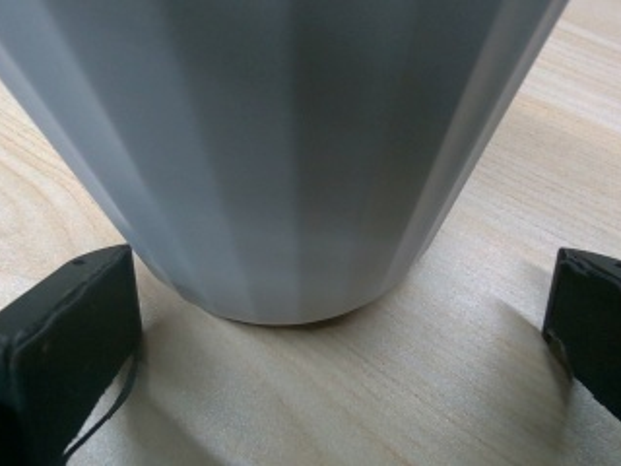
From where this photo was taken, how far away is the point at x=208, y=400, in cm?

9.2 cm

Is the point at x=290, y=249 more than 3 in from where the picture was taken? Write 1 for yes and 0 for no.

0

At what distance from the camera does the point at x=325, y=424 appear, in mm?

90 mm

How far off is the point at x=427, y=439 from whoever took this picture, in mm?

89 mm

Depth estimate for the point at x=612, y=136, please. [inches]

5.2 in

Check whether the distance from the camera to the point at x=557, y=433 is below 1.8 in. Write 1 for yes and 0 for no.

0

